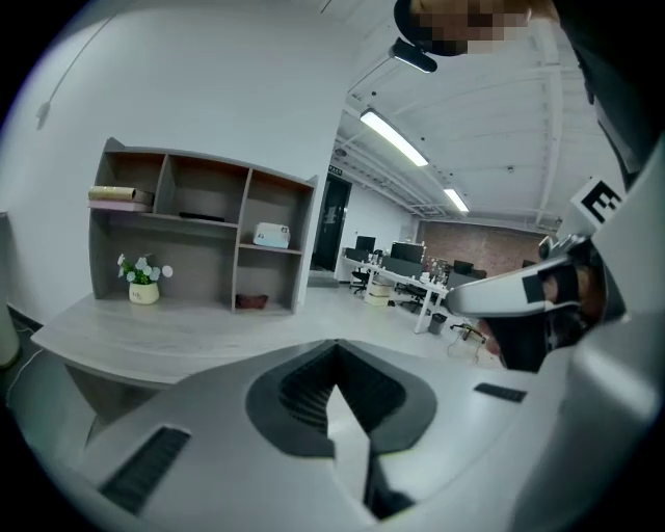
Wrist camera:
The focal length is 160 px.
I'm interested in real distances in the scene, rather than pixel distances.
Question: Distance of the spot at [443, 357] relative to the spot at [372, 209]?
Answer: around 3.735 meters

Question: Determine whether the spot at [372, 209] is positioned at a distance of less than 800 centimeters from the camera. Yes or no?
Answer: yes

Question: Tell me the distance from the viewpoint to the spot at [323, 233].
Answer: around 4.234 meters

